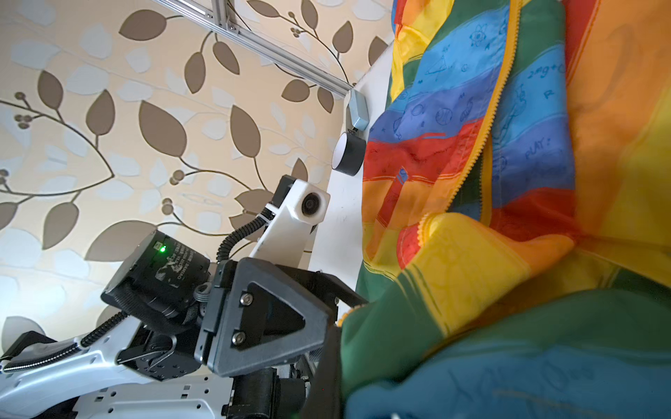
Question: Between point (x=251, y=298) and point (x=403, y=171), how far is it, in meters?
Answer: About 0.208 meters.

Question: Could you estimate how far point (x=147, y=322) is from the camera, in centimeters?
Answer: I'd estimate 20.0 centimeters.

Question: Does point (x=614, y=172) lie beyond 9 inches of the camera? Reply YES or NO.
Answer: NO

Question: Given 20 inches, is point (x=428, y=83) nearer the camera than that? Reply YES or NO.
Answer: YES

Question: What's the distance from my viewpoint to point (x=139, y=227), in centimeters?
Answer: Around 61.5 centimeters.

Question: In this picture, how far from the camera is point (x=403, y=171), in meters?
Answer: Roughly 0.283 meters from the viewpoint.

